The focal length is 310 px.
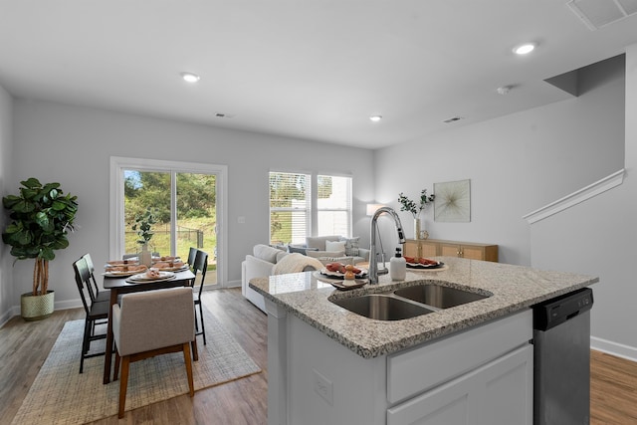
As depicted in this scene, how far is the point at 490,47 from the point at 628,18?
922 mm

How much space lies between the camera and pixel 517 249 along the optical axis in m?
4.58

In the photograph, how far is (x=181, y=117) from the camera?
4.71m

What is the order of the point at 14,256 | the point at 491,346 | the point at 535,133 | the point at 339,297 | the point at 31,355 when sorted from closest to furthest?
the point at 491,346 → the point at 339,297 → the point at 31,355 → the point at 14,256 → the point at 535,133

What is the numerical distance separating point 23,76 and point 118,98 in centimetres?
87

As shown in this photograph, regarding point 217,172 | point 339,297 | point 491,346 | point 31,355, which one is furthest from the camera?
point 217,172

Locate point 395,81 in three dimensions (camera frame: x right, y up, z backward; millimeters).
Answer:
(864, 1471, -3465)

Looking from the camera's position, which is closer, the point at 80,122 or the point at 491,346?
the point at 491,346

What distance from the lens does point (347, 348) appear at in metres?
1.01

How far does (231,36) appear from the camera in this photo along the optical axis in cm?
257

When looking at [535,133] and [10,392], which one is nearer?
[10,392]

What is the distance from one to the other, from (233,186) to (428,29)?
3865mm

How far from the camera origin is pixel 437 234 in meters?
5.71

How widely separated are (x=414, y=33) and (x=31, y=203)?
449cm

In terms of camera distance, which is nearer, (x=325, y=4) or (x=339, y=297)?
(x=339, y=297)

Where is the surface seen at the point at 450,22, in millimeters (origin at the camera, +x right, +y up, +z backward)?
(1021, 1472, -2396)

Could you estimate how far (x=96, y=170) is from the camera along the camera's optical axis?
14.2 ft

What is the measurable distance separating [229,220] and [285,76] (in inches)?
110

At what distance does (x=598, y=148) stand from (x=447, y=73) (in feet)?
7.40

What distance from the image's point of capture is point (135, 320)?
2.00 m

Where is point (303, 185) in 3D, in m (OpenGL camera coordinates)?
(-0.31, 0.54, -6.26)

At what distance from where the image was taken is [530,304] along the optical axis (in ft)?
4.39

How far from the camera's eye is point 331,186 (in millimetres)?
6645
